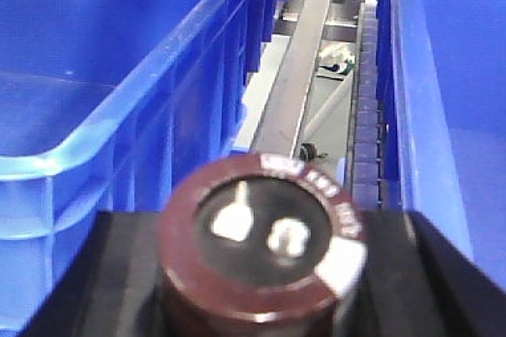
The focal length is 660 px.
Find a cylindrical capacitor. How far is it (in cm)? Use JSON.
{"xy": [262, 234], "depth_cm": 8.9}
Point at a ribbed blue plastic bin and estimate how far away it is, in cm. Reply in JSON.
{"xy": [28, 85], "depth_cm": 66.6}
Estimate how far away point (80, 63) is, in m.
0.67
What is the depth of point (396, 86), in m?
0.32
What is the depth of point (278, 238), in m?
0.09
